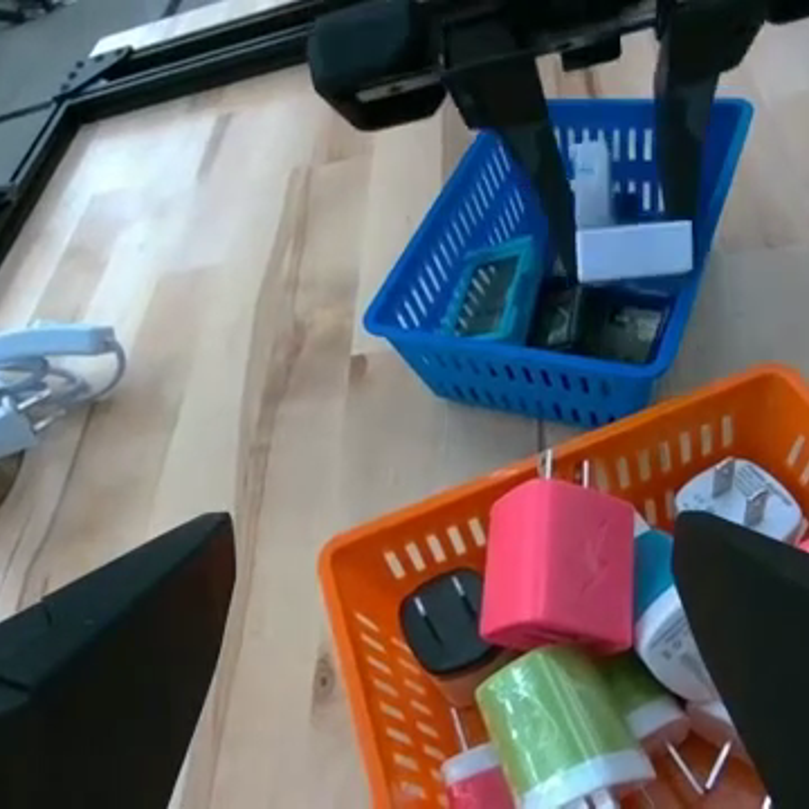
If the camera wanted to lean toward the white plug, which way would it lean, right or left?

Right

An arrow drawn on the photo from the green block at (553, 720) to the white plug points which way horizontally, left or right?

Right

